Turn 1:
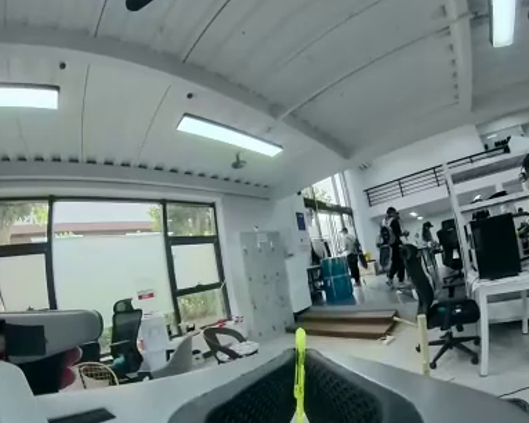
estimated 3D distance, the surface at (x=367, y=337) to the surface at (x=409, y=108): 3.05 m
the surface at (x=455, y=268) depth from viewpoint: 2.37 m
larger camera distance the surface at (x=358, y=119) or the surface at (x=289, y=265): The surface at (x=289, y=265)
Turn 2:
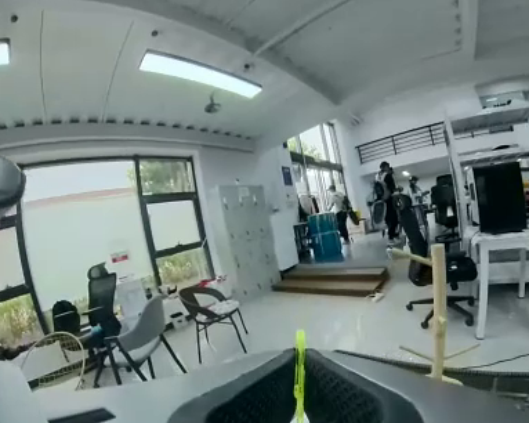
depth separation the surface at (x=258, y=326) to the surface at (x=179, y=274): 1.04 m
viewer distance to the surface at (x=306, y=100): 2.99 m
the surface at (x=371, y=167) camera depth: 5.98 m
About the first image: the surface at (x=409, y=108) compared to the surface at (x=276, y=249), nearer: The surface at (x=409, y=108)
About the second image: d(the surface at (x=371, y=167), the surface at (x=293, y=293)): 4.97 m
